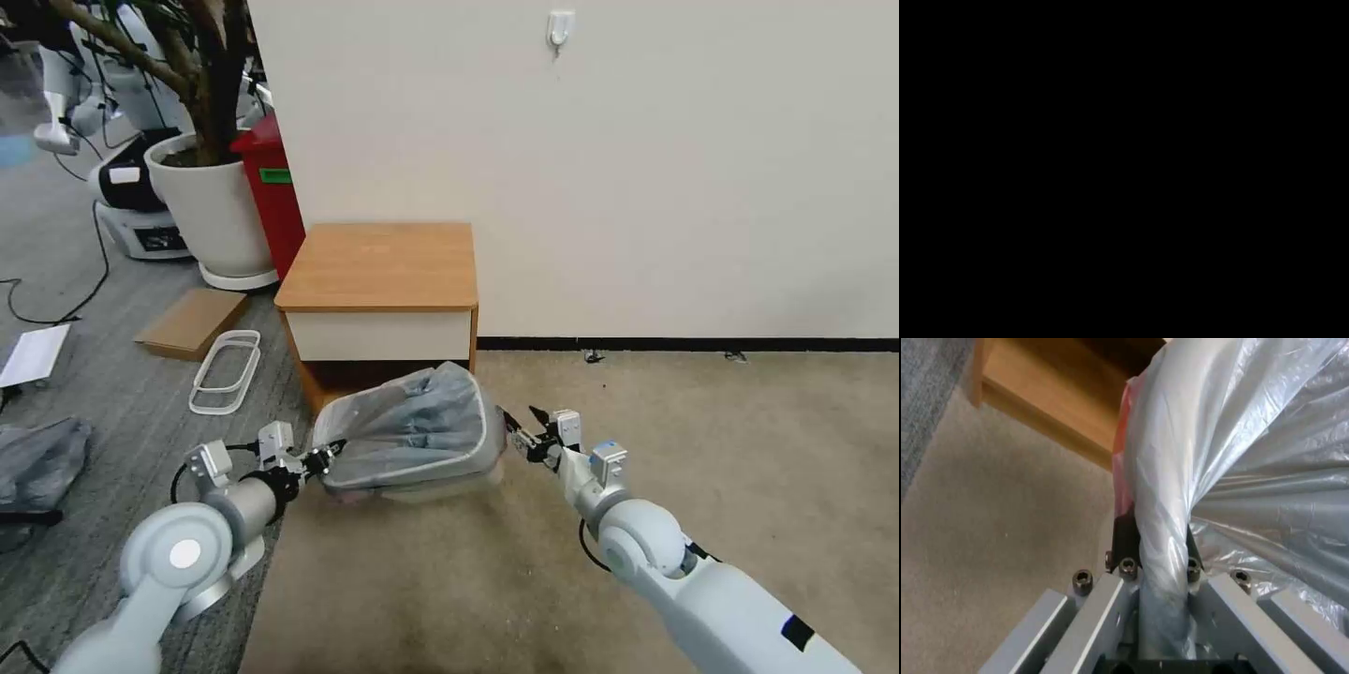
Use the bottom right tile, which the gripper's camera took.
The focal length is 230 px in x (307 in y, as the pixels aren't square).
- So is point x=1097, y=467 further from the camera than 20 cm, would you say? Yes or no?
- yes
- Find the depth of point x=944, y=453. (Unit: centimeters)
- 36.9 cm
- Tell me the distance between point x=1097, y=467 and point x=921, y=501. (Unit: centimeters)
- 31.4 cm
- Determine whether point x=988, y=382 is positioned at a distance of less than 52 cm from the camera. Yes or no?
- yes
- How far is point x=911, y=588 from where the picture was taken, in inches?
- 12.1 in
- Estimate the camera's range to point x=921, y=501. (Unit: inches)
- 13.3 in
